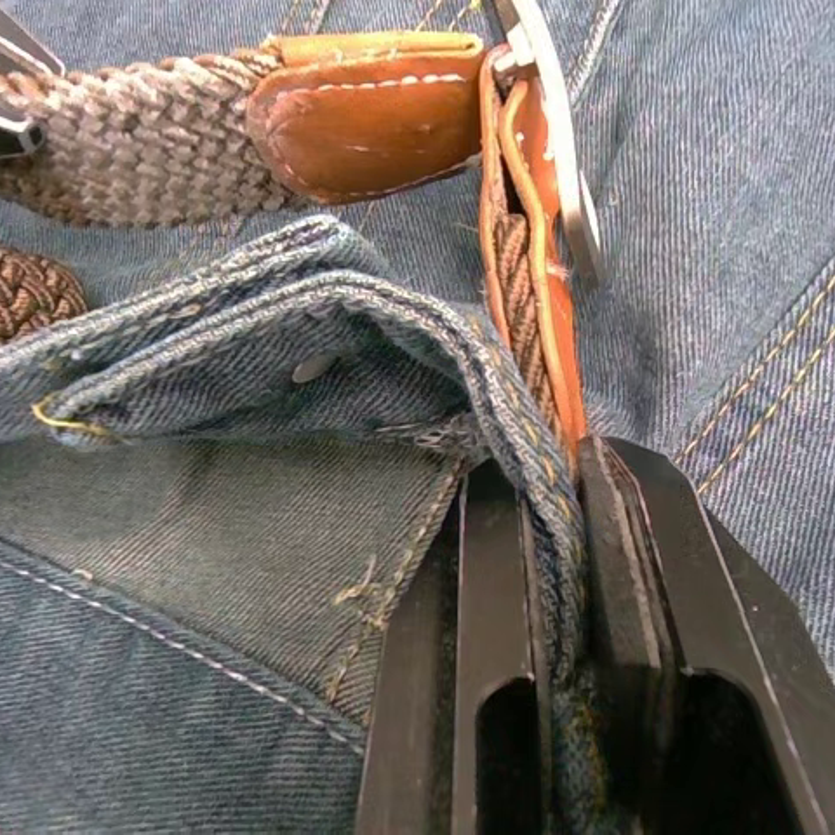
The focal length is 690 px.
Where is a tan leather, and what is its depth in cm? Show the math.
Position in the image: (367, 117)
Edges: (363, 35), (369, 196)
Apparent span = sqrt((369 - 363)^2 + (196 - 35)^2) = 161 px
True span ≈ 2.2 cm
Distance = focal length * true span / apparent span = 690 * 2.2 / 161 = 9.4 cm
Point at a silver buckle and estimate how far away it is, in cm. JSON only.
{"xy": [585, 251], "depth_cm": 10.2}
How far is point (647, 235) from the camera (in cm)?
11.5
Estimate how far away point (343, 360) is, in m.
0.087
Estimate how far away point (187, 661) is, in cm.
9.9
